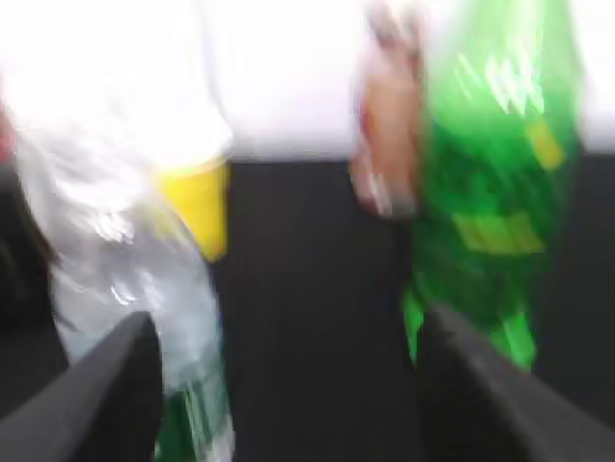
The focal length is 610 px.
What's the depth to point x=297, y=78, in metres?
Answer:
0.523 metres
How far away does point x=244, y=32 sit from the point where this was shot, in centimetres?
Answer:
50.5 centimetres
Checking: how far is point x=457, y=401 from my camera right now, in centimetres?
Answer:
9.8 centimetres
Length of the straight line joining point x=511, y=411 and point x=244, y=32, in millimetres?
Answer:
470 millimetres
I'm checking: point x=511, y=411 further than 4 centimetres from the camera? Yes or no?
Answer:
yes
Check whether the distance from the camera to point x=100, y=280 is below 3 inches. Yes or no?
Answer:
no
